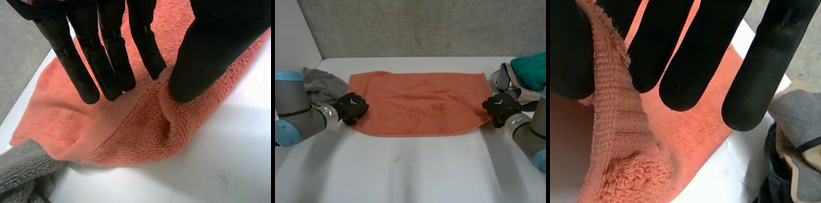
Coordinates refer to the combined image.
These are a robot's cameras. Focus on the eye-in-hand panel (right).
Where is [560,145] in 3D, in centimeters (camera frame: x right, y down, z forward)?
(-6.3, 2.2, 16.9)

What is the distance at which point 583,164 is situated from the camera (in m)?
0.17

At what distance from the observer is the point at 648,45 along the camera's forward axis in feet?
0.43

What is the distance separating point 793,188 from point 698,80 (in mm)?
131

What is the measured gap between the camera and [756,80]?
124 millimetres

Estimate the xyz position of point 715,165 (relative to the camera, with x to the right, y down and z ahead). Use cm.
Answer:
(2.3, 5.0, 27.5)

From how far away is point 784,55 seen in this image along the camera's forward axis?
12.4cm

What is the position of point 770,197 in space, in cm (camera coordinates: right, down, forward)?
(6.2, 7.1, 26.6)

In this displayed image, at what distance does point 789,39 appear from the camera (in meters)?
0.12

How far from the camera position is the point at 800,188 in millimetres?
230

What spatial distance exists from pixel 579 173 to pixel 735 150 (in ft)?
0.57

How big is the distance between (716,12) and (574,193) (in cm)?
10.4

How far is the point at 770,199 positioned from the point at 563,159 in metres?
0.16

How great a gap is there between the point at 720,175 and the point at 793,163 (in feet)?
0.17

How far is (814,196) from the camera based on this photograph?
0.756 ft

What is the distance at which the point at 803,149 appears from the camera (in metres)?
0.26

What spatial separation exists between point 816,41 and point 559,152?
1.766 feet

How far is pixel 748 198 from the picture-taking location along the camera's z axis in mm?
283
